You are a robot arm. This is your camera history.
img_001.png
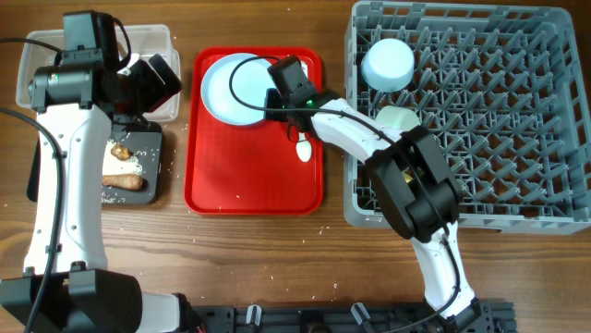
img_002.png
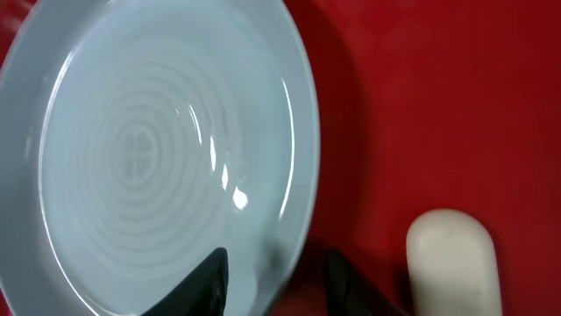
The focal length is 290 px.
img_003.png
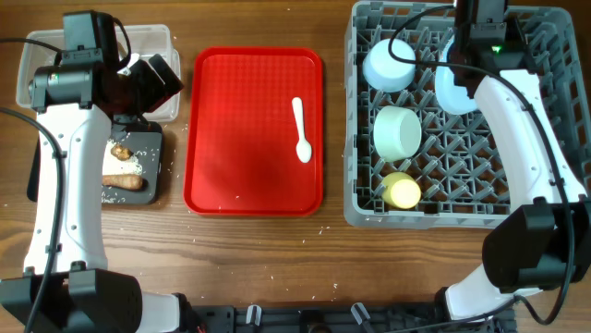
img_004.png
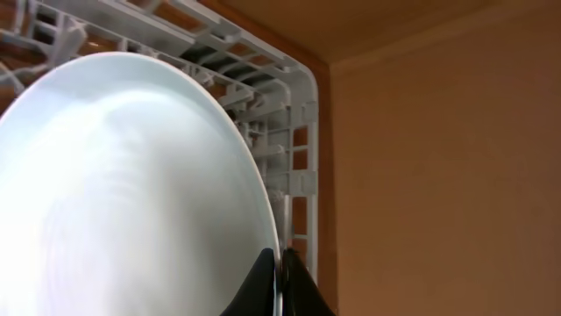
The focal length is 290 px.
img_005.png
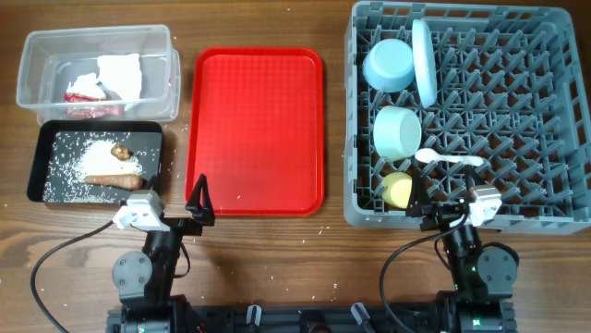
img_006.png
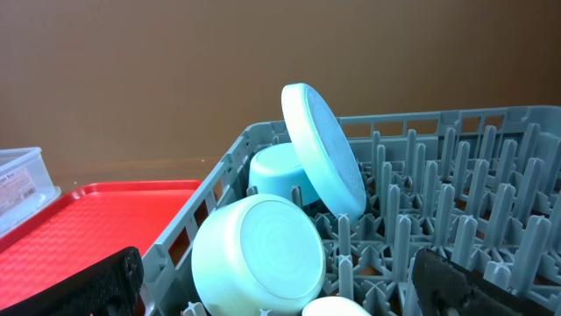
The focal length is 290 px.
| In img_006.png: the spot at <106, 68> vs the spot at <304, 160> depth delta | 33.3 centimetres. |
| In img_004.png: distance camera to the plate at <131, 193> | 13.7 centimetres. |
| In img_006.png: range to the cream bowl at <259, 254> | 21.4 centimetres. |
